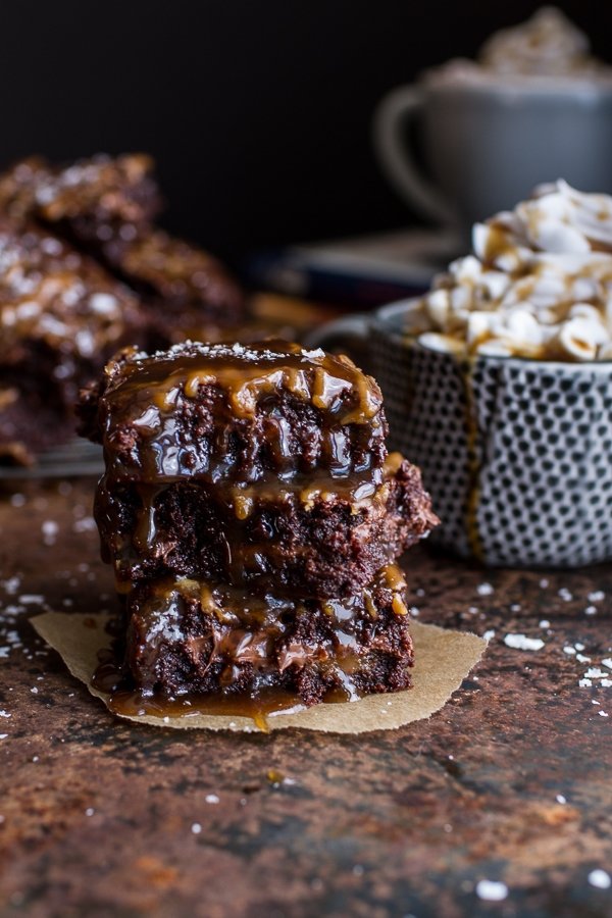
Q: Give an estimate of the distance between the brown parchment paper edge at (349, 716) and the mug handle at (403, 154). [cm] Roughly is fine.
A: It's about 37 centimeters.
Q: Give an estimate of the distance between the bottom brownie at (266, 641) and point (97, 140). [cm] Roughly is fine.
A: It's about 45 centimeters.
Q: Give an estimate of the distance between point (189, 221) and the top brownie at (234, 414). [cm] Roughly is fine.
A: It's about 47 centimeters.
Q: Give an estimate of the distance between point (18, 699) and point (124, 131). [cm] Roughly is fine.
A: It's about 45 centimeters.
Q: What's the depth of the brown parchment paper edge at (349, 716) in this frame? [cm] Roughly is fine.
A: About 36 centimeters.
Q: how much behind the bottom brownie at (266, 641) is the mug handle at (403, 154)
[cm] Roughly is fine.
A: The mug handle at (403, 154) is 33 centimeters farther back.
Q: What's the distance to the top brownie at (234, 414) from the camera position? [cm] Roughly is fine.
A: It's roughly 36 centimeters from the lens.
